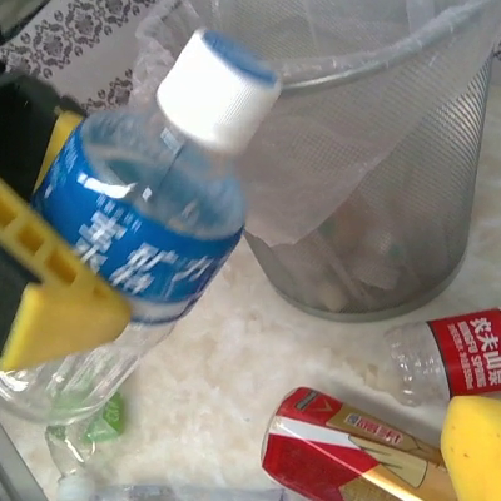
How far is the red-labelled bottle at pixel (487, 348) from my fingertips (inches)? The gap is 13.2 in.
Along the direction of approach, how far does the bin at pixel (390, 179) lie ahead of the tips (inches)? That'd be 9.6 in.
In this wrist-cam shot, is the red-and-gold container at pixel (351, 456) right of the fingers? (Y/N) Y
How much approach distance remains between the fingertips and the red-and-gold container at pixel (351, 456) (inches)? 6.3 in in the pointing direction.
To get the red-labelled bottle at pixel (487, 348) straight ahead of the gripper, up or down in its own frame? Move down.
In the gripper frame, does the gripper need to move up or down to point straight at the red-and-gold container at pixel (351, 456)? Go down.
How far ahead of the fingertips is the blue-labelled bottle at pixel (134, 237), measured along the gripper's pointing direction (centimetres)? 5.8 cm in the pointing direction.
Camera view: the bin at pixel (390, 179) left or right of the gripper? Right, judging by the image.
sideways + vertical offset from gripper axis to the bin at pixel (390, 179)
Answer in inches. You'd move 5.0 in right and 1.5 in down.
